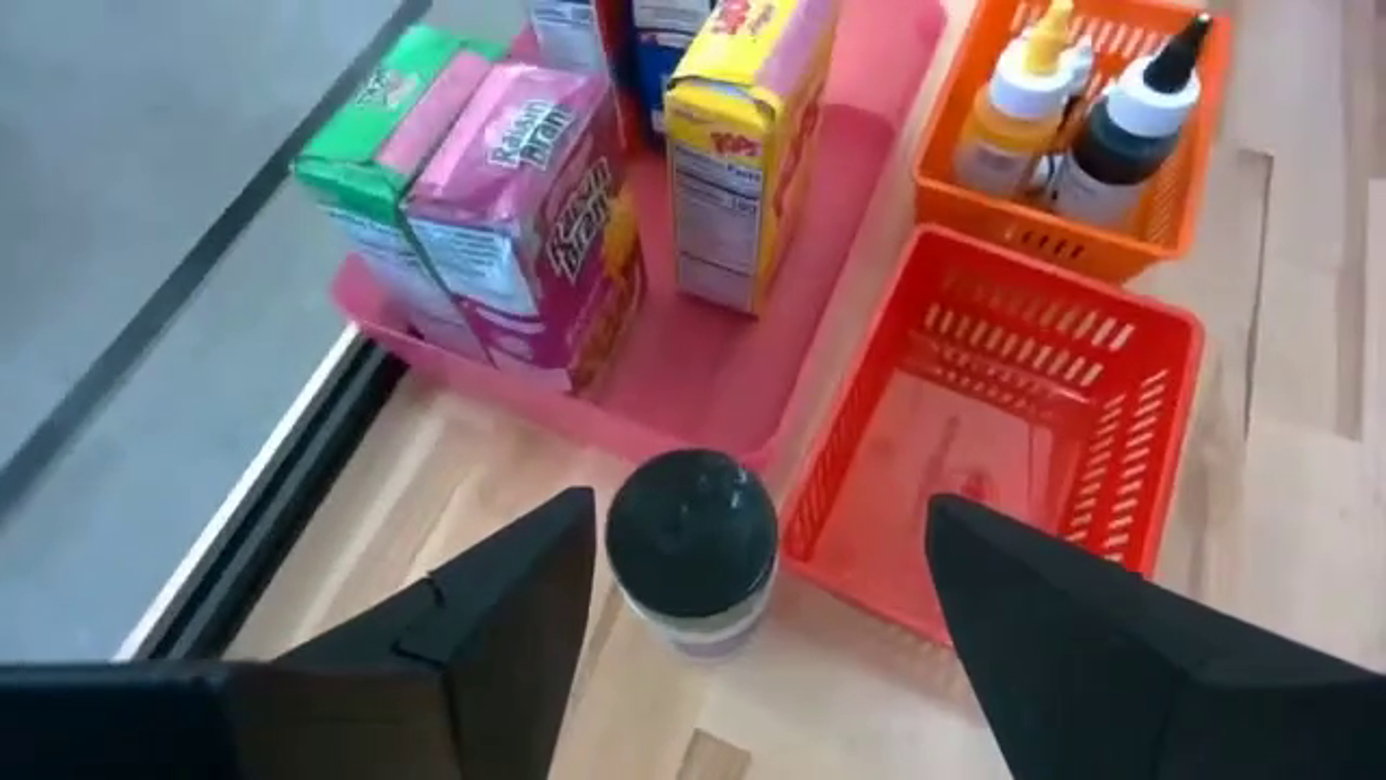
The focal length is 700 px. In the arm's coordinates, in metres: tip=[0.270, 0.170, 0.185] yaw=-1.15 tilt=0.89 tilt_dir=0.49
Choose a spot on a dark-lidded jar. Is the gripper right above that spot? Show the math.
Dark-lidded jar: pixel (691, 549)
Going straight down, the gripper lands at: (770, 692)
Offset right in the picture ≈ -0.019 m
Offset up in the picture ≈ 0.019 m
Picture right, in the arm's axes = (cos(yaw), sin(yaw)) = (cos(-1.15), sin(-1.15)) = (0.408, -0.913)
Picture up, in the arm's axes = (-sin(yaw), cos(yaw)) = (0.913, 0.408)
Move = offset right × picture right + offset up × picture up = -0.019 × (0.408, -0.913) + 0.019 × (0.913, 0.408) = (0.010, 0.025) m
New position = tip + move = (0.270, 0.170) + (0.010, 0.025) = (0.280, 0.195) m
Length of the move = √(0.010² + 0.025²) = 0.027 m
Lined up (within 0.02 m)? 0.027 ≥ 0.02, so no
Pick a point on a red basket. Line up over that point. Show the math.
Red basket: pixel (986, 443)
Going straight down, the gripper lands at: (770, 692)
Offset right in the picture ≈ 0.098 m
Offset up in the picture ≈ 0.097 m
Picture right, in the arm's axes = (cos(yaw), sin(yaw)) = (cos(-1.15), sin(-1.15)) = (0.408, -0.913)
Picture up, in the arm's axes = (-sin(yaw), cos(yaw)) = (0.913, 0.408)
Move = offset right × picture right + offset up × picture up = 0.098 × (0.408, -0.913) + 0.097 × (0.913, 0.408) = (0.129, -0.050) m
New position = tip + move = (0.270, 0.170) + (0.129, -0.050) = (0.399, 0.120) m
Length of the move = √(0.129² + (-0.050)²) = 0.138 m
Lined up to begin with (within 0.02 m)? 0.138 ≥ 0.02, so no
